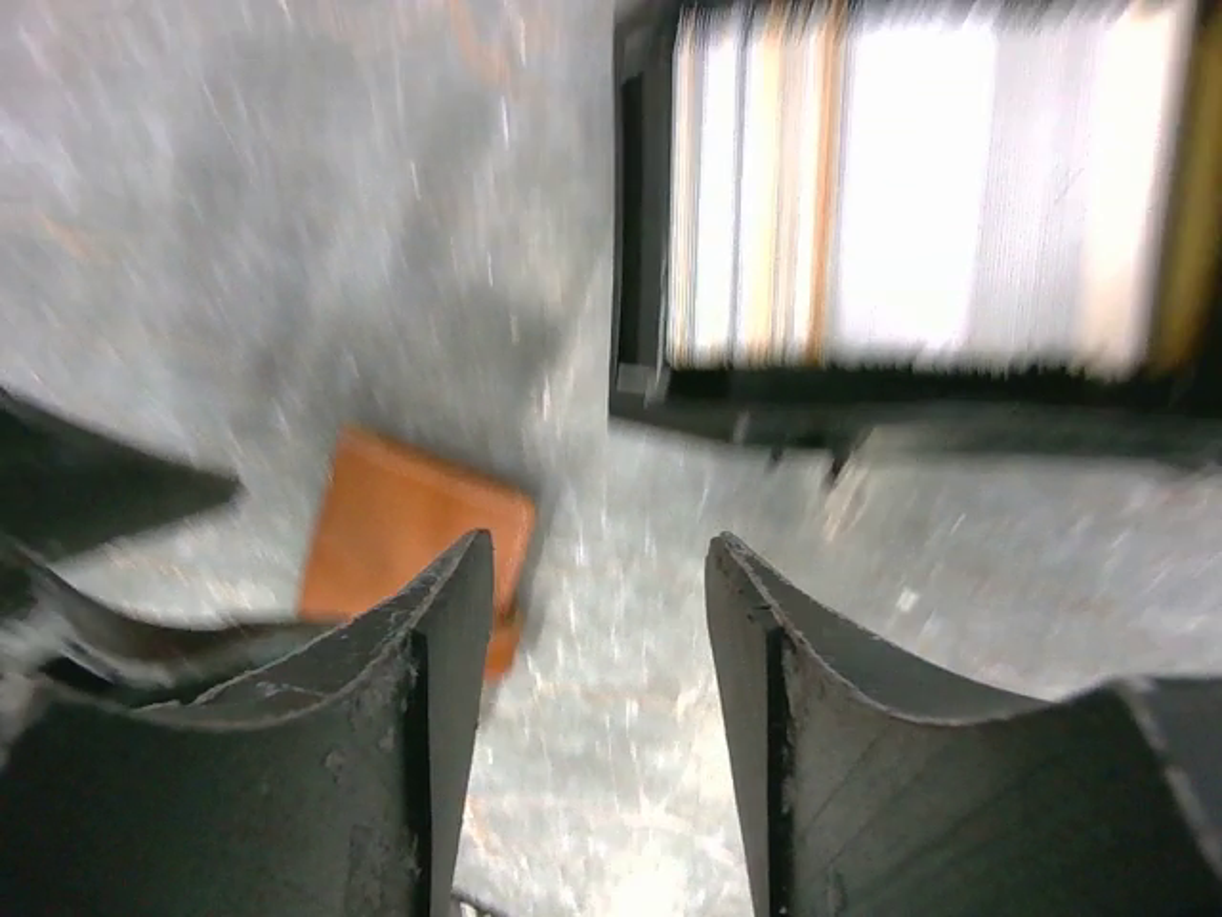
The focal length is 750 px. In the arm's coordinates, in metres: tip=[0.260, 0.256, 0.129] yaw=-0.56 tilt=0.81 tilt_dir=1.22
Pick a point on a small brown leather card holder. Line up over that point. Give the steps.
Small brown leather card holder: at (401, 505)
Going straight down, the gripper lands at: (667, 482)
Gap right in the picture ≈ -0.092 m
Gap up in the picture ≈ -0.008 m
Picture right, in the arm's axes = (cos(yaw), sin(yaw)) = (cos(-0.56), sin(-0.56)) = (0.847, -0.531)
Picture up, in the arm's axes = (-sin(yaw), cos(yaw)) = (0.531, 0.847)
Move = gap right × picture right + gap up × picture up = -0.092 × (0.847, -0.531) + (-0.008) × (0.531, 0.847) = (-0.082, 0.042) m
Goal = tip + move = (0.260, 0.256) + (-0.082, 0.042) = (0.178, 0.298) m
Length of the move = √((-0.082)² + 0.042²) = 0.092 m
Lined up already (within 0.02 m)? 0.092 ≥ 0.02, so no
